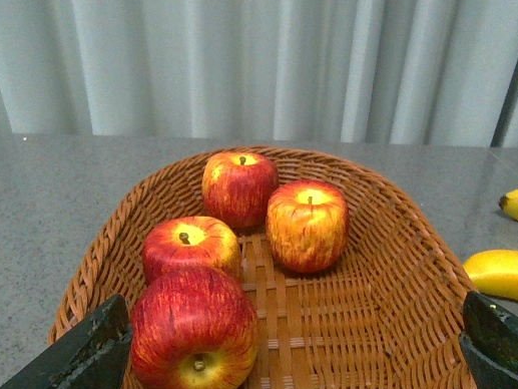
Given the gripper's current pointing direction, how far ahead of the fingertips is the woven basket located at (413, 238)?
Roughly 0.169 m.
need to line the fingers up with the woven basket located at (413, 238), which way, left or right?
Should be right.
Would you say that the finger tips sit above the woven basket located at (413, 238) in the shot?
No.
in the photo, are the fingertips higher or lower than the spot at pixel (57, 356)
In the photo, the fingertips appear higher than the spot at pixel (57, 356).
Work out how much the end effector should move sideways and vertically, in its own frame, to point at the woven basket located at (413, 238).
Shift 0.110 m right and 0.093 m down.
